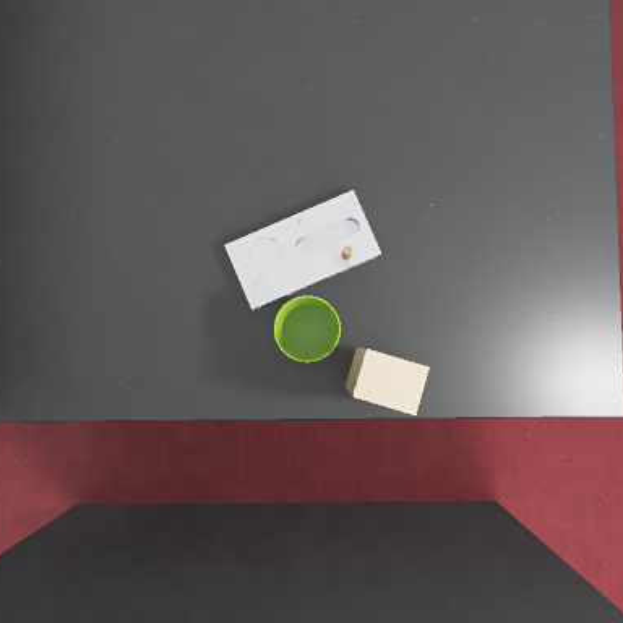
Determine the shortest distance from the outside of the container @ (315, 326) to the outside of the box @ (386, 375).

about 2.9 cm

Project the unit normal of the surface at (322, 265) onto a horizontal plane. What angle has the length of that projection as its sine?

about 0 degrees

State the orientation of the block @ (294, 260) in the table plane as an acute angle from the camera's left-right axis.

about 23 degrees

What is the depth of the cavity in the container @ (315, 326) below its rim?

about 8.9 cm

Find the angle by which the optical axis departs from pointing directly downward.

about 3 degrees

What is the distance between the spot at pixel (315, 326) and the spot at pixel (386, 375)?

about 19.4 cm

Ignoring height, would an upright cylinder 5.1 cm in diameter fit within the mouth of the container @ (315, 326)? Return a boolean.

true

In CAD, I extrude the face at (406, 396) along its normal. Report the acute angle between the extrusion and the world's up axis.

about 0 degrees

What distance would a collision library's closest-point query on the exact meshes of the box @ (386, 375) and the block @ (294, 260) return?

about 10.3 cm

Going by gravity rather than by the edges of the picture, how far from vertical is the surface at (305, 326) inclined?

about 90 degrees

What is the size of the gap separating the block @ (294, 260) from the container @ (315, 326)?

about 1.6 cm

